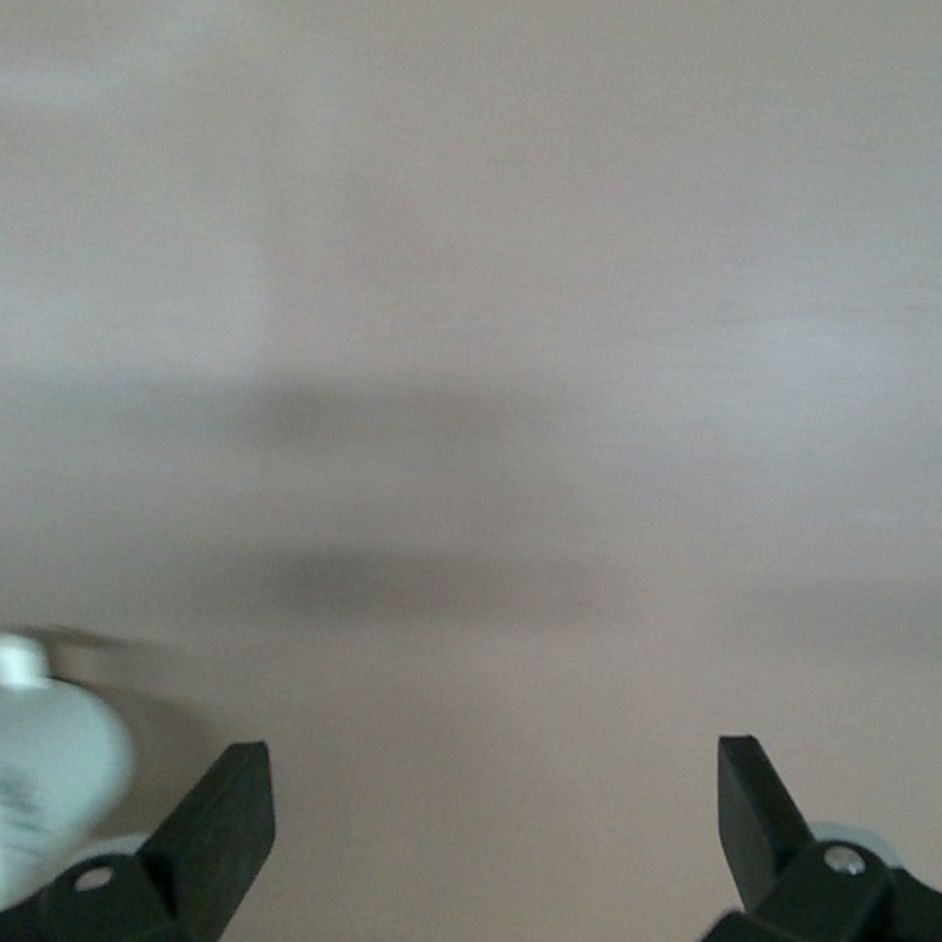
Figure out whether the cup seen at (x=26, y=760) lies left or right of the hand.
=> Left
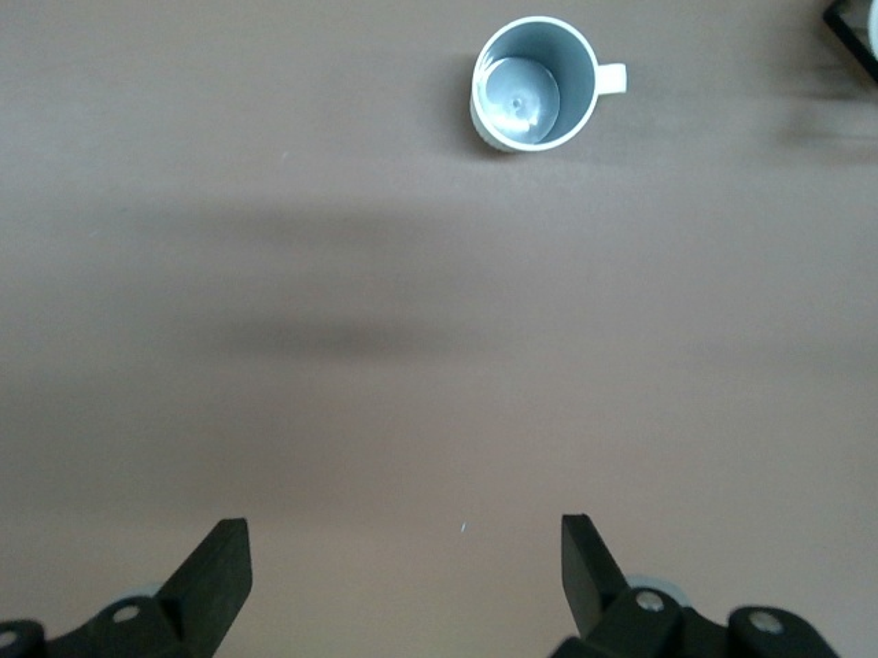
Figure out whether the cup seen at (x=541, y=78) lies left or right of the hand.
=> Right
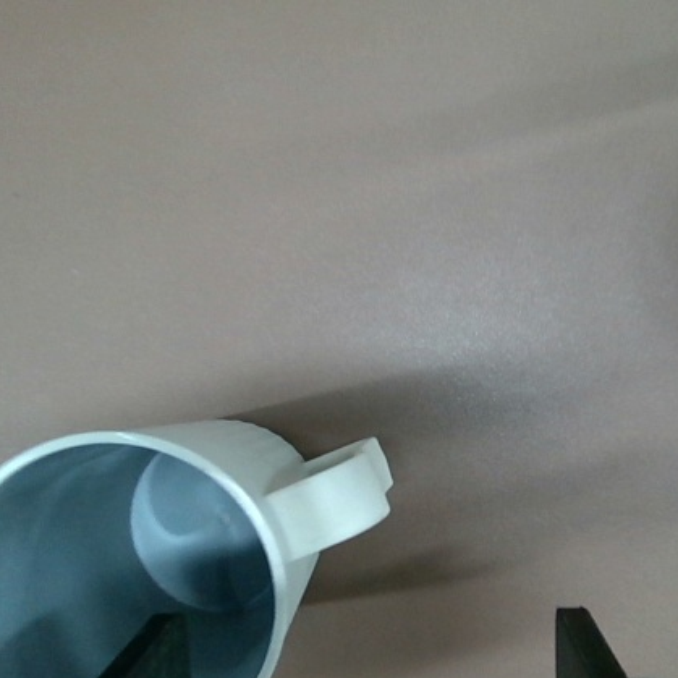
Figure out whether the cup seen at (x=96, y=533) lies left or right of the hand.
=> Left
